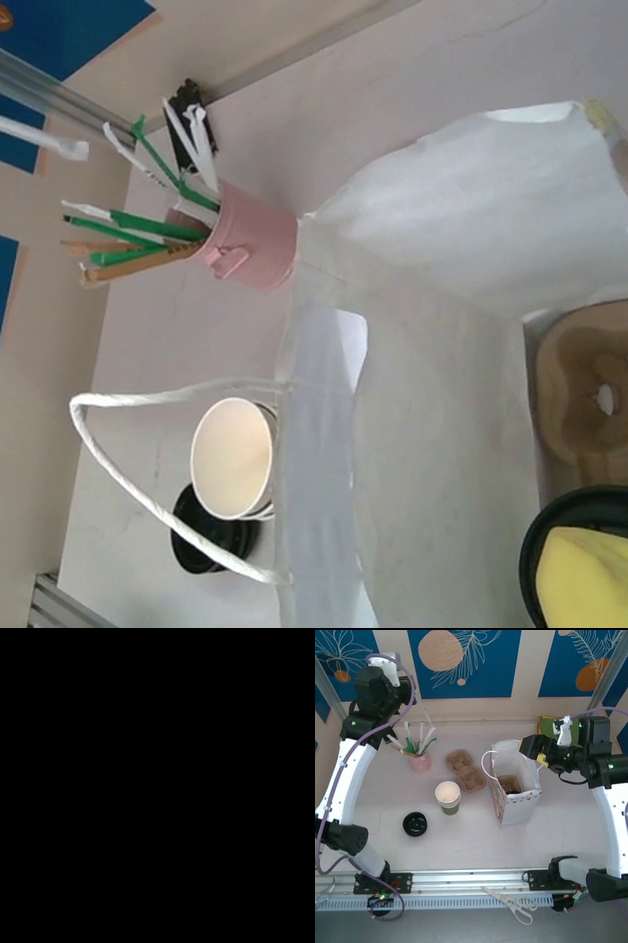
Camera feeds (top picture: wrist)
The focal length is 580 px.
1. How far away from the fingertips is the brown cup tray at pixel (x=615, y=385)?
36.7 centimeters
